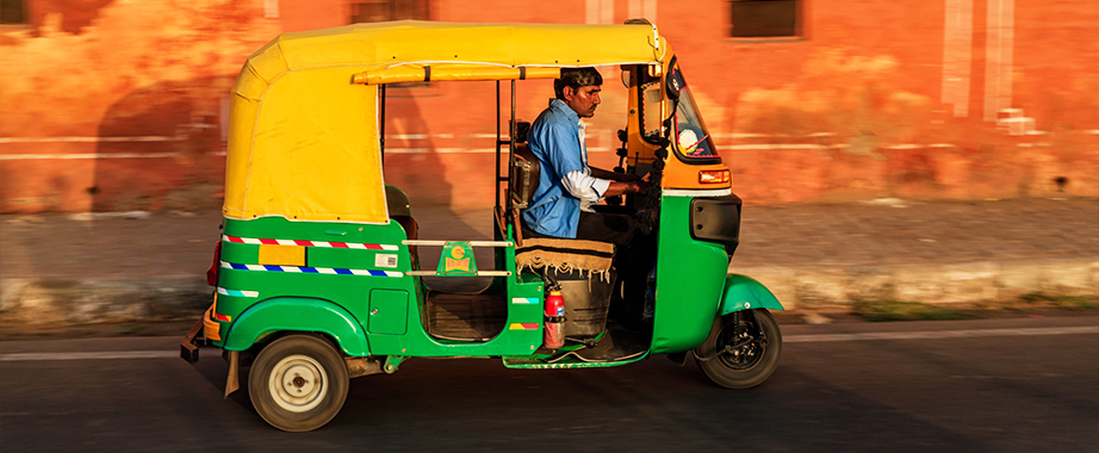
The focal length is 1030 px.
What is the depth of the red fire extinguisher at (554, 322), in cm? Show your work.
Opposite edges: (555, 289), (553, 349)
Physical size ≈ 28.7 cm
Size in pixels = sqrt((555 - 553)^2 + (349 - 289)^2) = 60 px
Depth = focal length * physical size / size in pixels = 1030 * 28.7 / 60 = 492.7 cm
